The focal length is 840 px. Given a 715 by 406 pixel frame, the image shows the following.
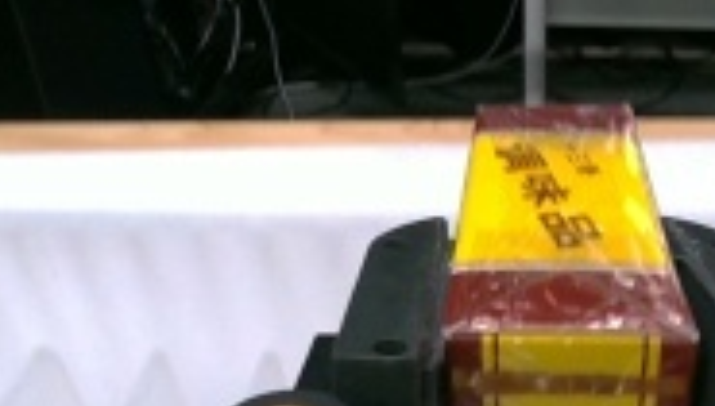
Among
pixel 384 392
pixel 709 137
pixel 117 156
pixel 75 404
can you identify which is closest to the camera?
pixel 384 392

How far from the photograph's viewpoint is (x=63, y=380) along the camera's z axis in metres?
0.203

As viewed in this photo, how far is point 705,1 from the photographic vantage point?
1559 millimetres

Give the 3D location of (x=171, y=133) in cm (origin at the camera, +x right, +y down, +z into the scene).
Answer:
(-9.2, -3.4, 44.9)

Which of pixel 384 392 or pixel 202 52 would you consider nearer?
pixel 384 392

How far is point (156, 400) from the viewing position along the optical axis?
0.663 ft

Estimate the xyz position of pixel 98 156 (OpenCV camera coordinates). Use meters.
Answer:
(-0.119, -0.021, 0.417)

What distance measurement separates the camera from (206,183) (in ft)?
1.259

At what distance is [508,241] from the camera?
0.092 m

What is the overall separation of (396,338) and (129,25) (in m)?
1.588

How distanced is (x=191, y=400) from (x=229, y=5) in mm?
1765

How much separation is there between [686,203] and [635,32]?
153.1 centimetres

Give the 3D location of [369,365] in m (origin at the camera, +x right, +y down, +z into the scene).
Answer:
(0.001, 0.015, 0.075)

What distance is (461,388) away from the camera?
80 millimetres

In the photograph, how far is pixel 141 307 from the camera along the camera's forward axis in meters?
0.193

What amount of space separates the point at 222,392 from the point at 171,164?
0.725 ft

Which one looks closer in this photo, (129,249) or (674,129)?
(129,249)

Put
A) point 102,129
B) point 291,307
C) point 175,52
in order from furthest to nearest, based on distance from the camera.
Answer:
point 175,52
point 102,129
point 291,307

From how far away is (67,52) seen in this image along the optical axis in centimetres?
160.2

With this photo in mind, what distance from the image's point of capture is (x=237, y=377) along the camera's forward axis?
7.69 inches

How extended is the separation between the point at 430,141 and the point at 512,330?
320 millimetres

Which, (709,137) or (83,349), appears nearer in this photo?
(83,349)
